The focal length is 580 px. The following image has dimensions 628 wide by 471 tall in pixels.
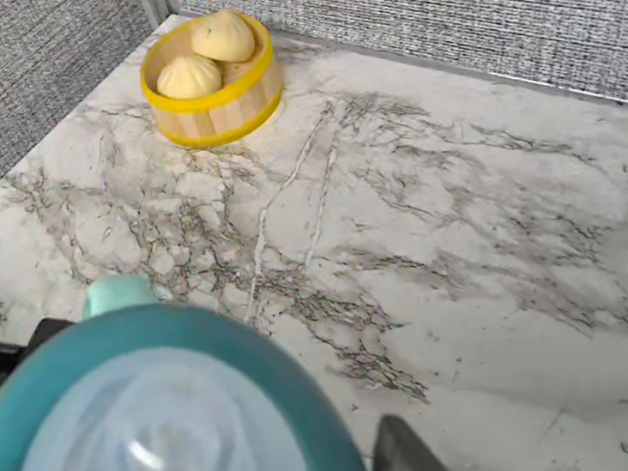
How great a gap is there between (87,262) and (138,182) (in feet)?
0.36

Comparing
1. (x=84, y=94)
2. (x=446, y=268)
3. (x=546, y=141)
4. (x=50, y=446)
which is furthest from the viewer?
(x=84, y=94)

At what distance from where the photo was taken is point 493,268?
533 mm

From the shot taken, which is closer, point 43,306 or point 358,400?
point 358,400

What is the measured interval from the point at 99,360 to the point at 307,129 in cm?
59.0

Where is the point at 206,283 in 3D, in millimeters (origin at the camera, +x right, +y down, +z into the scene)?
(-107, 42, 559)

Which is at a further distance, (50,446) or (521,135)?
(521,135)

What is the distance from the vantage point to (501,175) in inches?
23.08

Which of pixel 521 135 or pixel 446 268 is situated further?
pixel 521 135

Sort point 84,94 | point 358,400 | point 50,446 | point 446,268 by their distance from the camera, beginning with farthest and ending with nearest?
1. point 84,94
2. point 446,268
3. point 358,400
4. point 50,446

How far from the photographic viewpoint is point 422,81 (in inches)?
26.62

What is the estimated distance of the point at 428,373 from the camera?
19.20 inches

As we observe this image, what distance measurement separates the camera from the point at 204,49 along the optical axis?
66.1 centimetres

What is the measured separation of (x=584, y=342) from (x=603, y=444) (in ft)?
0.22

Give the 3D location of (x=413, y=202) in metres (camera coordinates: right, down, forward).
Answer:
(0.084, -0.034, 0.582)

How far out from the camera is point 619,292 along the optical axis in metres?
0.51

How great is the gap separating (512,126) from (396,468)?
0.56m

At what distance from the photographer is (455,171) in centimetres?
59.7

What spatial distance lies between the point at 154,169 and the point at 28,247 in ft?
0.56

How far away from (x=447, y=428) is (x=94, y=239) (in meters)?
0.38

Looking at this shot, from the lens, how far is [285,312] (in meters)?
0.53

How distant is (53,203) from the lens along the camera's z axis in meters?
0.65

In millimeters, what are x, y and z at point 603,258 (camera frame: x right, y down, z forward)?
(211, 9, 526)
